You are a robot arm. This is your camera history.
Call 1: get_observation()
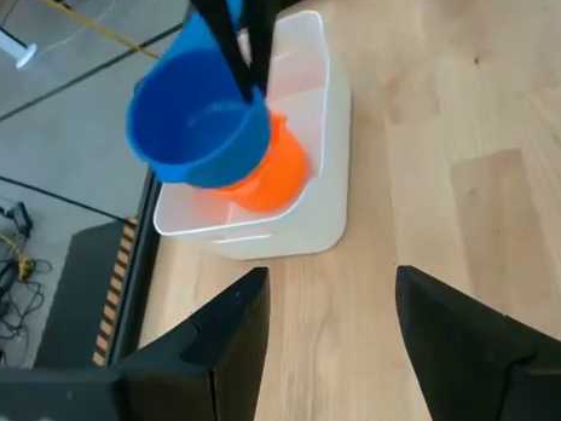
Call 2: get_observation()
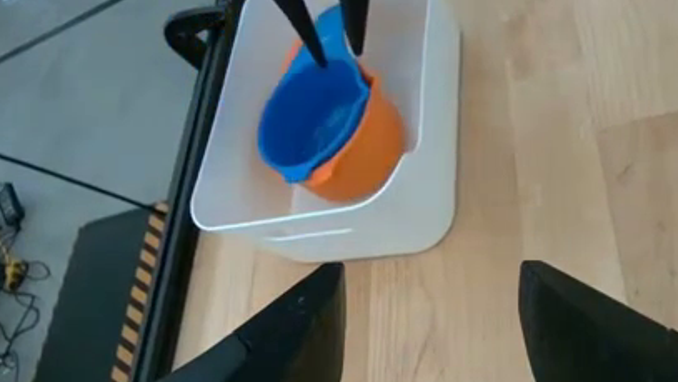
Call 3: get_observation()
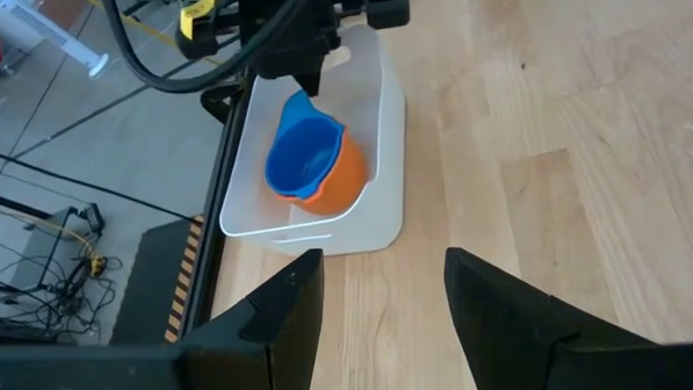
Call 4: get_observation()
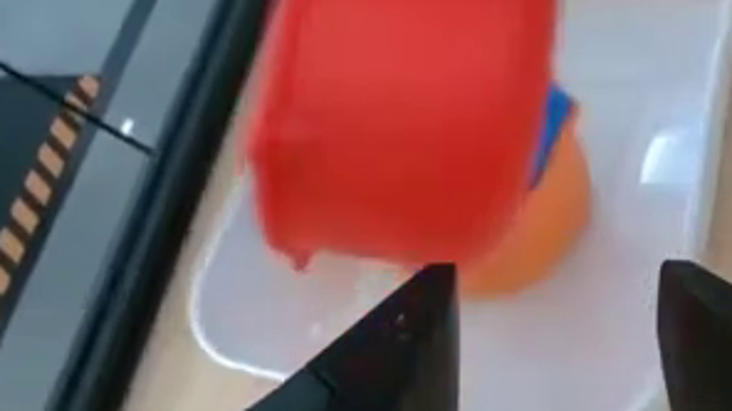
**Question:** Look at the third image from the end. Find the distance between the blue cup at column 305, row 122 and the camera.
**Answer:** 0.36 metres.

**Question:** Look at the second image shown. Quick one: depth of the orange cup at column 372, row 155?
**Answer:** 0.32 metres.

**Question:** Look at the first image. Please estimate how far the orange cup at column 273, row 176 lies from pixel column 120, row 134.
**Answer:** 2.22 metres.

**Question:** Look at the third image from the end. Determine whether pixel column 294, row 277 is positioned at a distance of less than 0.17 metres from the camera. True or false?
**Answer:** False.

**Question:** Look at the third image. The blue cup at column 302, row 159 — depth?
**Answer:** 0.36 metres.

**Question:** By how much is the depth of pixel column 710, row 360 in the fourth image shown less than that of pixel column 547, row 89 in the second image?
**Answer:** 0.23 metres.

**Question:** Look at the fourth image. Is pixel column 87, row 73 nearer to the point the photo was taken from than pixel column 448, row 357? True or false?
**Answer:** False.

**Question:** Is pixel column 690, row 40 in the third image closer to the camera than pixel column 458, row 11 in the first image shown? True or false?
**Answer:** True.

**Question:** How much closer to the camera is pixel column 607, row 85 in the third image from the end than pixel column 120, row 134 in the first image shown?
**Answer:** 2.00 metres.

